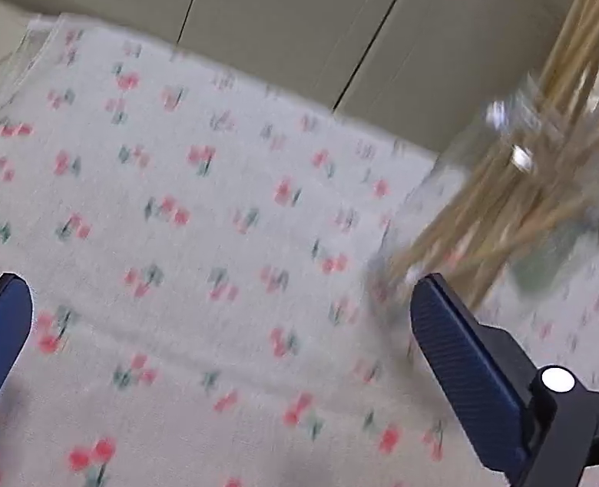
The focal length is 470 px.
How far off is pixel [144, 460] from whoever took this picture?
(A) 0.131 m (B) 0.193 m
A
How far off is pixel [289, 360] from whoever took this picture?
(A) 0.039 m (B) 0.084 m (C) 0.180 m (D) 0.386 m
C
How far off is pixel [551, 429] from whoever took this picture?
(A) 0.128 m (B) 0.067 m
B
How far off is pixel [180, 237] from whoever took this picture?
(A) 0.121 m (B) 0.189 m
B
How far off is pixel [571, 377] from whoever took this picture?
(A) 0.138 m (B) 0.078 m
B
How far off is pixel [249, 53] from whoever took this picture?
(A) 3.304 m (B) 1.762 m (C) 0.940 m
C
